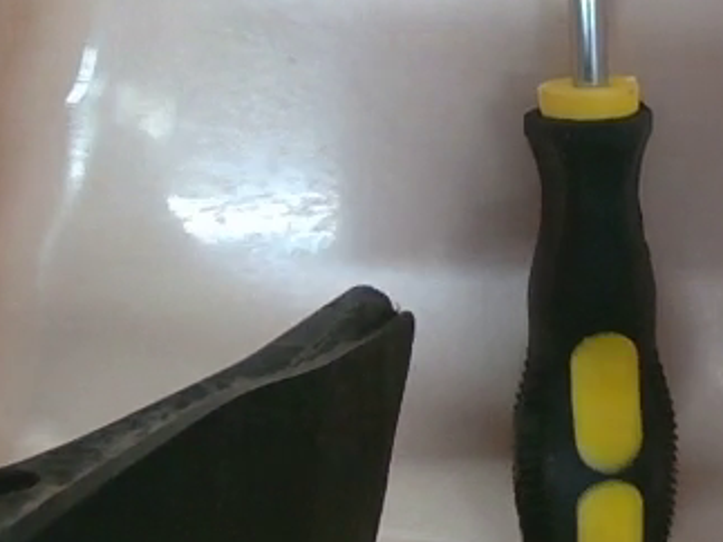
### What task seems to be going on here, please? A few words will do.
Possibly picking up a hand tool.

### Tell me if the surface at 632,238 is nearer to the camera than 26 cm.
yes

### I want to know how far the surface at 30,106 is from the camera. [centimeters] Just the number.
17.8

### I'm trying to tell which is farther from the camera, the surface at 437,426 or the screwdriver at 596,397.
surface at 437,426

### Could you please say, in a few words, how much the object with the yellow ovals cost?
Sorry, the photo can't show that.

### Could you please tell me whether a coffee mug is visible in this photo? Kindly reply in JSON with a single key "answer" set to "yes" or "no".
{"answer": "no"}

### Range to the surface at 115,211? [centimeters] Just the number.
18.8

